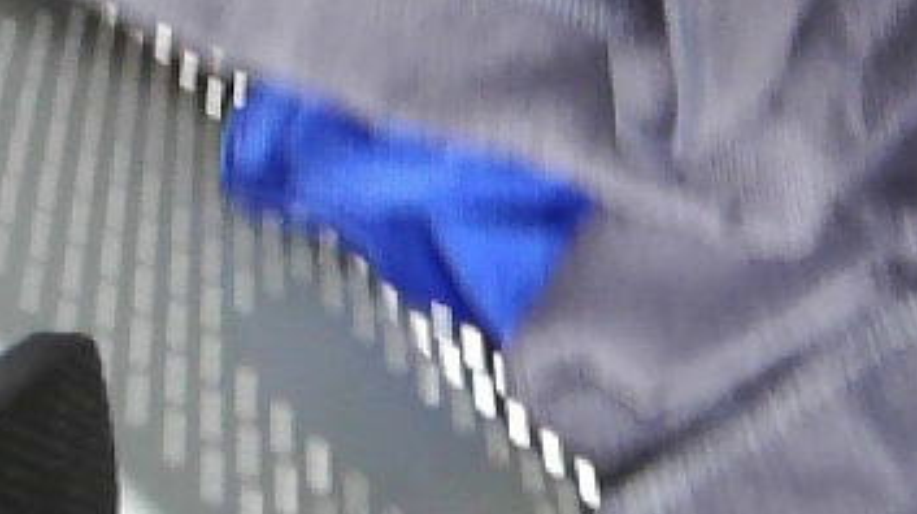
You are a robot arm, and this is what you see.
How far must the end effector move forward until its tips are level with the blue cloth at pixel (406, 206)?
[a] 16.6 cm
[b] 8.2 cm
a
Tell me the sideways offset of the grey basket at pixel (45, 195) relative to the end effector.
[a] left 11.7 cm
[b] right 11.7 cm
a
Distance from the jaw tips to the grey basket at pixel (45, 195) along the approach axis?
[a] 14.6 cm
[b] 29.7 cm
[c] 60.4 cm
a
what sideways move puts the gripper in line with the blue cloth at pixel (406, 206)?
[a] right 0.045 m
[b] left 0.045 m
b
